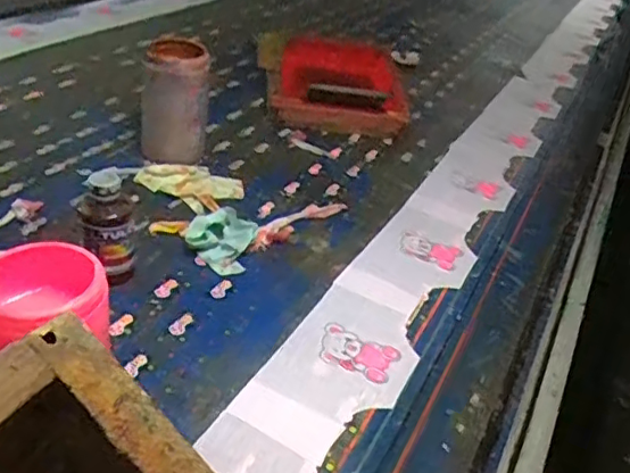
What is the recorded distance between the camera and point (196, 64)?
98.4 centimetres

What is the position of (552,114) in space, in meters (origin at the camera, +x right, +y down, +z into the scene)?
(0.556, -0.287, 1.528)

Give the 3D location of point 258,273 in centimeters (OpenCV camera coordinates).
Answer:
(-7.1, 4.6, 81.8)

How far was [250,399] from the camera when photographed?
25.36 inches

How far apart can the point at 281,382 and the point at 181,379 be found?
0.101 meters

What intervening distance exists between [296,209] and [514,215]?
1.216 ft

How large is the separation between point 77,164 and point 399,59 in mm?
903

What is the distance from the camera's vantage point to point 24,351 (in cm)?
25.9

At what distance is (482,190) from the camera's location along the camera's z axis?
1.094 metres

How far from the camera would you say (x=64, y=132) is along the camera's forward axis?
1057mm

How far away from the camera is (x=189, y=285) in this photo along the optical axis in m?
0.777

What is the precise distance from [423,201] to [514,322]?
0.265 metres

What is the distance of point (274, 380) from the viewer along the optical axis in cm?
66.9

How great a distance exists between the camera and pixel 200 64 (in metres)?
0.998

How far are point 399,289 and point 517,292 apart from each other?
175 mm

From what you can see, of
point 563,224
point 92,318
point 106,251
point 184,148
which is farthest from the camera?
point 563,224

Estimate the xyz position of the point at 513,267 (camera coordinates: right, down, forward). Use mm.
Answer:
(288, 45, 945)

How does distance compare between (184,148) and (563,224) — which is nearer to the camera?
(184,148)

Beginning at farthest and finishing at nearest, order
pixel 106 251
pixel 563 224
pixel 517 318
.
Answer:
pixel 563 224
pixel 517 318
pixel 106 251

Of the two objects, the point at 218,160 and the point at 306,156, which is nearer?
the point at 218,160

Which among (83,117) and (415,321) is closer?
(415,321)

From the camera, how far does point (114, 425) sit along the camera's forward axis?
0.266 meters

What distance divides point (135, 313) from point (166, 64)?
0.385 metres
